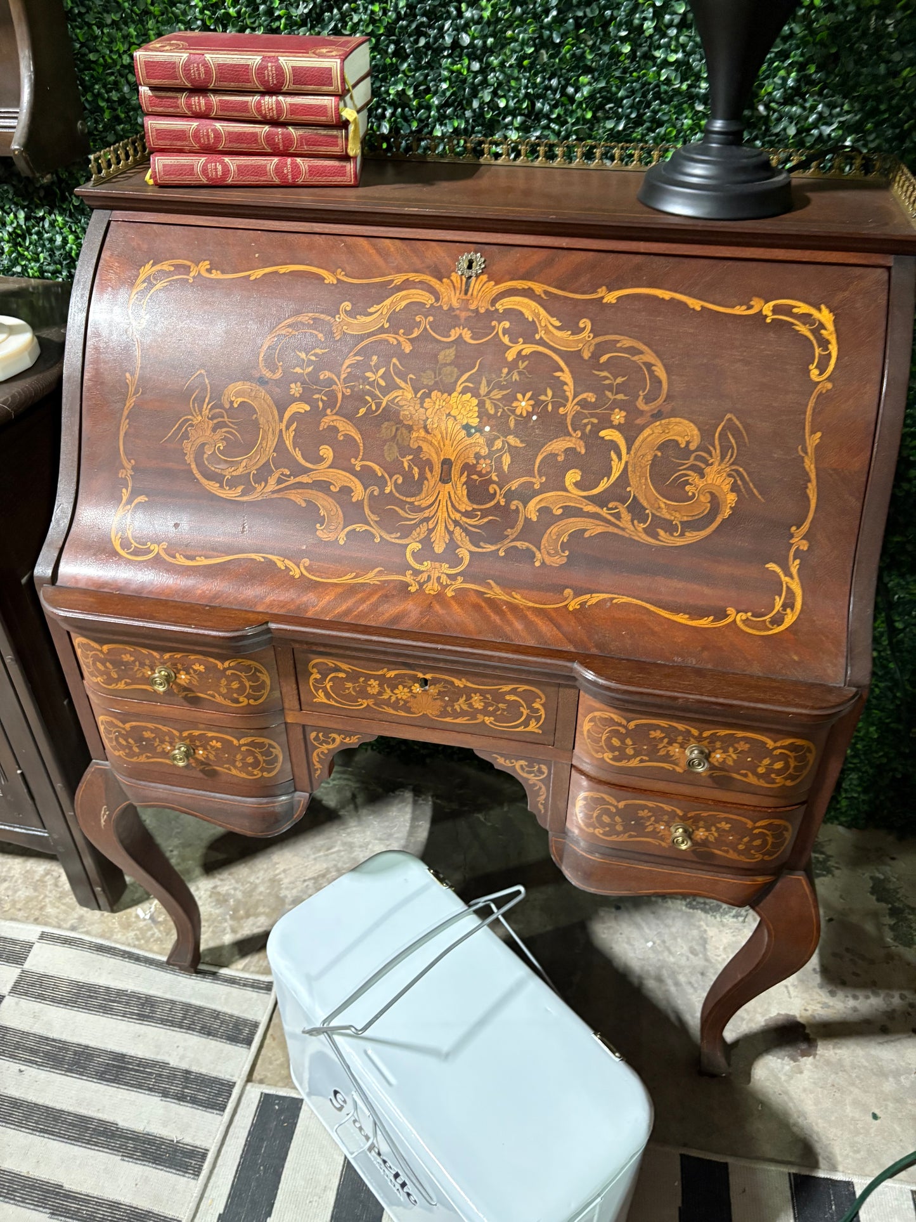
**Question:** Give me a length estimate for the red leather book located at <255, 104>. A rough figure will do.
**Answer:** 0.2 m

**Question:** Need to know how long the wood writing slope panel located at <482, 441> is before moving on. A rough figure will do.
**Answer:** 0.8 m

**Question:** Guess how far the red leather book located at <255, 104> is from the lens. A rough figure will do.
**Answer:** 1.3 m

